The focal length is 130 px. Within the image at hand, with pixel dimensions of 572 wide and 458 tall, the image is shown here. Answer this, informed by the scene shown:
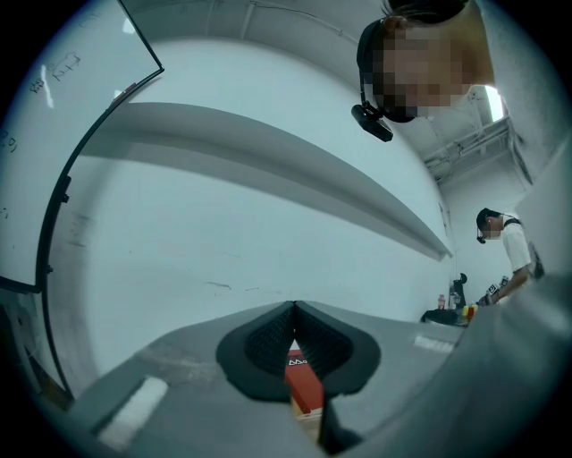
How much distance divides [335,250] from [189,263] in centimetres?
53.0

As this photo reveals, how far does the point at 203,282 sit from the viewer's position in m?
0.34

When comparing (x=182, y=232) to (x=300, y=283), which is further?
(x=300, y=283)

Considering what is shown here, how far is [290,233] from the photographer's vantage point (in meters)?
0.48

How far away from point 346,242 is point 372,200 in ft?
0.99

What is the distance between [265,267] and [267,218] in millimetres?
163

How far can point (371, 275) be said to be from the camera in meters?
0.61

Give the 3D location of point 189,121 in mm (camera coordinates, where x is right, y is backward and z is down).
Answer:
(-336, -322, -374)

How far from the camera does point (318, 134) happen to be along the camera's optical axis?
43.0cm

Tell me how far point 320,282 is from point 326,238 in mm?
177

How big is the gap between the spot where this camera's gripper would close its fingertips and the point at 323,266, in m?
0.43

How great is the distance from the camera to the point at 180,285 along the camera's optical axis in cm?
30.7

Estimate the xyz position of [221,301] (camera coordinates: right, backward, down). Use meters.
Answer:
(-0.196, -0.342, 0.208)

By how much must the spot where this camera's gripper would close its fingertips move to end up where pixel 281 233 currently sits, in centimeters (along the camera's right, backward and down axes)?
(-3.1, -35.8, -4.5)

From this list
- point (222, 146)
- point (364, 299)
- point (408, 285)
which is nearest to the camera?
point (222, 146)

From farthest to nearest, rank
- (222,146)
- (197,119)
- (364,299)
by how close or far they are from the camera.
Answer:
1. (364,299)
2. (222,146)
3. (197,119)

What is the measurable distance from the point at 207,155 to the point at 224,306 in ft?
1.70

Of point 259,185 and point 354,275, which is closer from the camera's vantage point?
point 259,185

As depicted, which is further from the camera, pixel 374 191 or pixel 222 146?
pixel 374 191

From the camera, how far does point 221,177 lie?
42.2 cm

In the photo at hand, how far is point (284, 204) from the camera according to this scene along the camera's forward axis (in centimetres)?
49.7

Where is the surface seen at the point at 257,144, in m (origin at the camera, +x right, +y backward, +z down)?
(-0.110, -0.431, -0.311)

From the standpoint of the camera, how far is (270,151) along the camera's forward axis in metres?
0.46

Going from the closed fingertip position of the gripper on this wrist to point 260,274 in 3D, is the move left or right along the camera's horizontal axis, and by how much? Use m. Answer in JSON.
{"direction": "left", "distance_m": 0.096}

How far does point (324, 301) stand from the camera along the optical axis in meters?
0.47

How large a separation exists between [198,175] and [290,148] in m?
0.33

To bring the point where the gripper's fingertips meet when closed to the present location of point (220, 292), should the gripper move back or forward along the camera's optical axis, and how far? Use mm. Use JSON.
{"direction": "forward", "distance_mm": 238}
